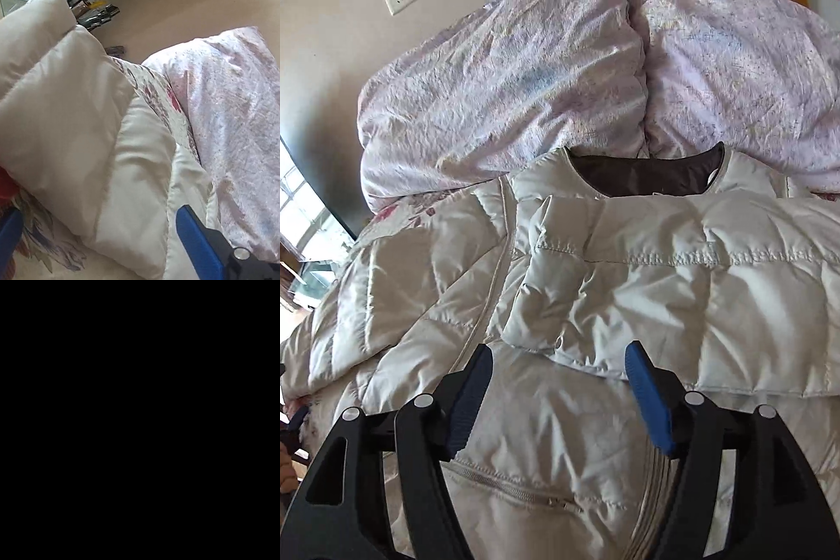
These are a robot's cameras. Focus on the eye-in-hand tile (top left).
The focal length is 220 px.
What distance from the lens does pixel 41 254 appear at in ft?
0.355

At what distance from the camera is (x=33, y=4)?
111 millimetres

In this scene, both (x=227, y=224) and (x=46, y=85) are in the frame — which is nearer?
(x=46, y=85)

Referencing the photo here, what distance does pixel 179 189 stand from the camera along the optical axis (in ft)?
0.839

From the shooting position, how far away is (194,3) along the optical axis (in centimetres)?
63.7

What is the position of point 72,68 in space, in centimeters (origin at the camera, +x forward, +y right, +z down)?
(12.7, -4.0, -4.4)

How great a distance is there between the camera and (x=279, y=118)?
19.75 inches

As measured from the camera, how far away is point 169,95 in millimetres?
468

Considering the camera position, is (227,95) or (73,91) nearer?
(73,91)

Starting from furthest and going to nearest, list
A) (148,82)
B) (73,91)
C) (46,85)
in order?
(148,82), (73,91), (46,85)

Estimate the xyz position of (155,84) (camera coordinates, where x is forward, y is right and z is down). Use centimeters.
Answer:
(40.3, 3.0, -10.1)

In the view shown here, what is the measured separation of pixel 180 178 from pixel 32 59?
21.5cm

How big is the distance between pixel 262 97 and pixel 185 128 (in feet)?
0.748

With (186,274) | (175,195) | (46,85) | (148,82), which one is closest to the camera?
(46,85)

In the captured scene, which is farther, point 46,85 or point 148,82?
point 148,82

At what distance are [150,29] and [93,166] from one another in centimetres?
70.9

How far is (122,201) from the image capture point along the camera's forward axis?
16.0cm

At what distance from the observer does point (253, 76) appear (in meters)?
0.506

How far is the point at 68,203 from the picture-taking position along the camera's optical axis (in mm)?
112

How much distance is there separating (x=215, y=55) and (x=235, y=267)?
525 millimetres

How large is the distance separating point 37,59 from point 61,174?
0.061m

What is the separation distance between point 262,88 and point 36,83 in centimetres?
55.6

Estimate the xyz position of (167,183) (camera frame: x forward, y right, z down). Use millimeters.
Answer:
(242, 31, 47)
